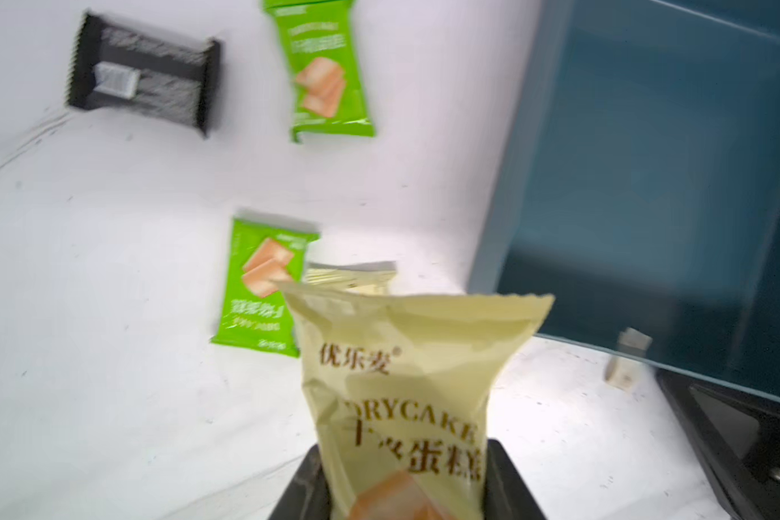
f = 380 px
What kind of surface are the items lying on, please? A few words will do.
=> A white, marble-look surface
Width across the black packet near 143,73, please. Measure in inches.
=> 1.8 in
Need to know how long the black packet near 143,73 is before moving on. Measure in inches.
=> 3.2 in
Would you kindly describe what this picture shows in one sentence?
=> A gripper holds a pale yellow packet labelled "DRYCAKE" above a white, marble-look surface with two green packets, a black packet and another pale yellow packet, beside a dark blue-grey box or tray.
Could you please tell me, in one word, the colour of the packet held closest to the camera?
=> Yellow
